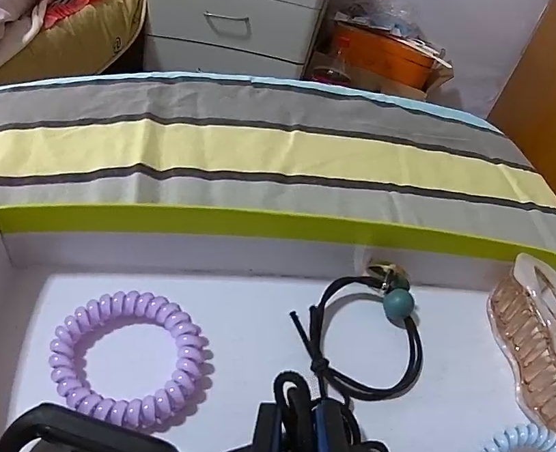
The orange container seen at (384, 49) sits 41.6 in from the camera.
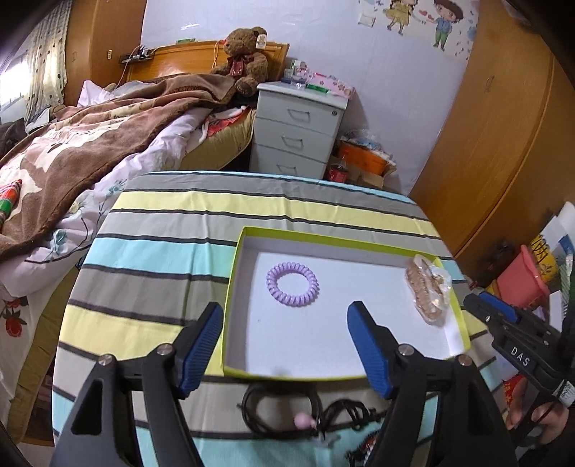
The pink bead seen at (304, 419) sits 5.3 in from the camera.
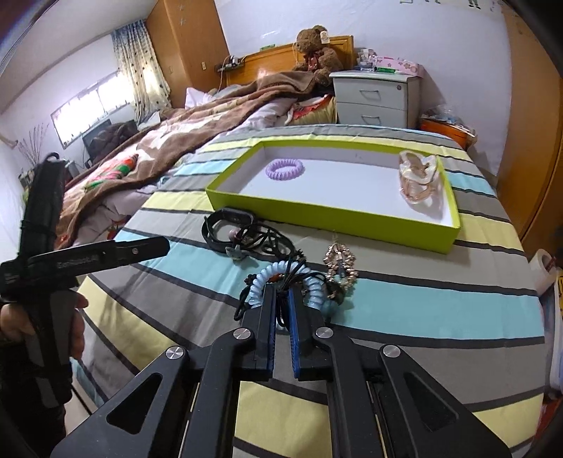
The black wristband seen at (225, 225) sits 9.8 in from the camera.
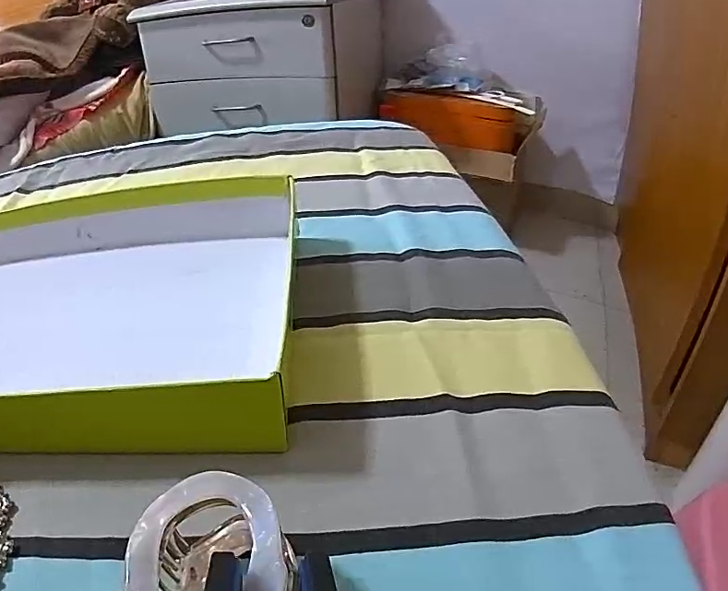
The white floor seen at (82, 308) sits 9.6 in from the camera.
